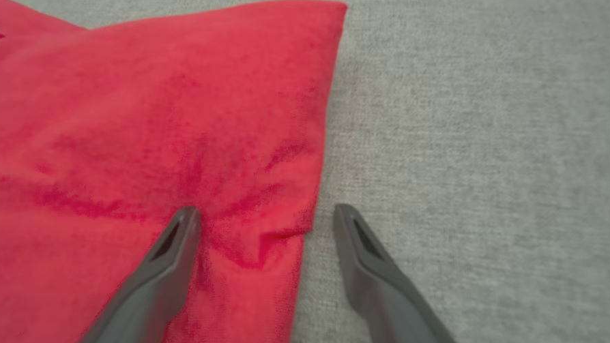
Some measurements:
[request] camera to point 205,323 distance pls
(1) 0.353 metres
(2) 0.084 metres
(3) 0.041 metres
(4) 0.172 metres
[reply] (2) 0.084 metres
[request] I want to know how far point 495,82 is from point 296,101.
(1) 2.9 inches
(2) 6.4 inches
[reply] (1) 2.9 inches
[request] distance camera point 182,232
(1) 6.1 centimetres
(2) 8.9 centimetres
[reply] (2) 8.9 centimetres
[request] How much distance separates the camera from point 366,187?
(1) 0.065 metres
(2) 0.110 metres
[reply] (2) 0.110 metres
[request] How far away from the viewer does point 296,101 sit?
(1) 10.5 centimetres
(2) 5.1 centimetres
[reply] (1) 10.5 centimetres
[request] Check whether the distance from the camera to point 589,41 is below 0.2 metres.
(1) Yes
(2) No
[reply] (1) Yes
